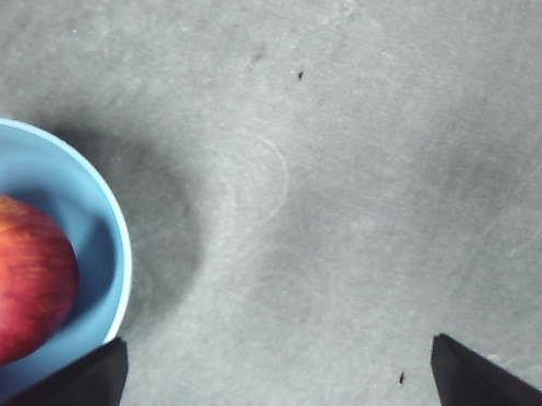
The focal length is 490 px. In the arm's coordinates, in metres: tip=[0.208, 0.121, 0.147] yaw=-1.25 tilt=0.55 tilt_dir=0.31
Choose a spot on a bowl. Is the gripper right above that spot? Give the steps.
Bowl: at (125, 259)
Where the gripper would land: (278, 336)
Offset right in the picture ≈ -0.059 m
Offset up in the picture ≈ 0.030 m
Picture right, in the arm's axes = (cos(yaw), sin(yaw)) = (cos(-1.25), sin(-1.25)) = (0.315, -0.949)
Picture up, in the arm's axes = (-sin(yaw), cos(yaw)) = (0.949, 0.315)
Move = offset right · picture right + offset up · picture up = -0.059 · (0.315, -0.949) + 0.030 · (0.949, 0.315) = (0.010, 0.065) m
New position = tip + move = (0.208, 0.121) + (0.010, 0.065) = (0.218, 0.186) m
Distance to move = √(0.010² + 0.065²) = 0.066 m
Lined up (within 0.02 m)? 0.066 ≥ 0.02, so no
